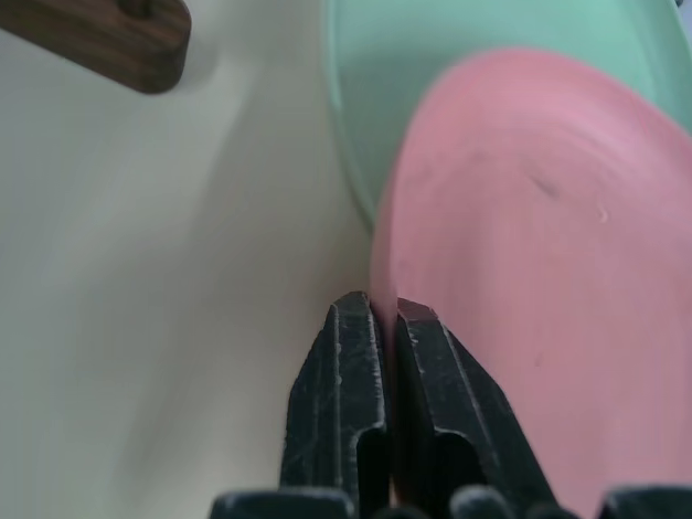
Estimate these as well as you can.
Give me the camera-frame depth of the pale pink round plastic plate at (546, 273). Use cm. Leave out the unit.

14.4

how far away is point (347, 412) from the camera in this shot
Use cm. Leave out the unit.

6.0

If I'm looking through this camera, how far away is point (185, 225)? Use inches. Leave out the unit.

5.2

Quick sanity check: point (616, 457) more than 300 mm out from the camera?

No

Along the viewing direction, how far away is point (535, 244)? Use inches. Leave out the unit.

5.7

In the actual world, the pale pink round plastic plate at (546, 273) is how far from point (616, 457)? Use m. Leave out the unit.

0.061

